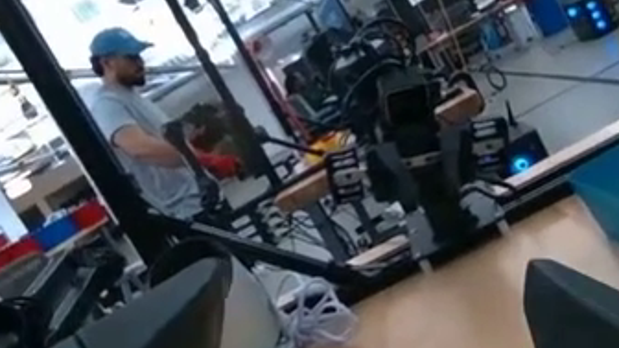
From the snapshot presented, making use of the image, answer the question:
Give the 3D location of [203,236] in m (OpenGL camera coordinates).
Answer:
(-0.139, -0.083, -0.794)

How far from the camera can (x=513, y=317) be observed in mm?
533

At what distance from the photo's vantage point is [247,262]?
2.614 ft

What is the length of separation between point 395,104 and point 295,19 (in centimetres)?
487.9

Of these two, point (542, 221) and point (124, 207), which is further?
point (124, 207)

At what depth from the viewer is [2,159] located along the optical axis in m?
4.88

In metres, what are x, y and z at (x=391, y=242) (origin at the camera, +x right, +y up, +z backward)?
(0.125, -0.103, -0.906)

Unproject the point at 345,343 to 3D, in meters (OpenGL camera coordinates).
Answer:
(0.041, -0.193, -0.677)

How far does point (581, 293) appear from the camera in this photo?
0.09 m

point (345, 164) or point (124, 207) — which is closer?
point (345, 164)

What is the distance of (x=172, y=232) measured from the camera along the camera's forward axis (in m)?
0.80

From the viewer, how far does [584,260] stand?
1.833 feet

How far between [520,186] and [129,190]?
51.6 centimetres

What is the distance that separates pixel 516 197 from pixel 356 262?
0.854ft

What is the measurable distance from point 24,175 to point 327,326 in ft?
15.76

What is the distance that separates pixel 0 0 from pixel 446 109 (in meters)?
0.57

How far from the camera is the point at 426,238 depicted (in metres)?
0.78

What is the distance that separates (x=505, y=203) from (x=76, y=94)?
1.888ft

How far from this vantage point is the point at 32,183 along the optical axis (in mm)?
4936

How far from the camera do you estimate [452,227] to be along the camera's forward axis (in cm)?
75.5
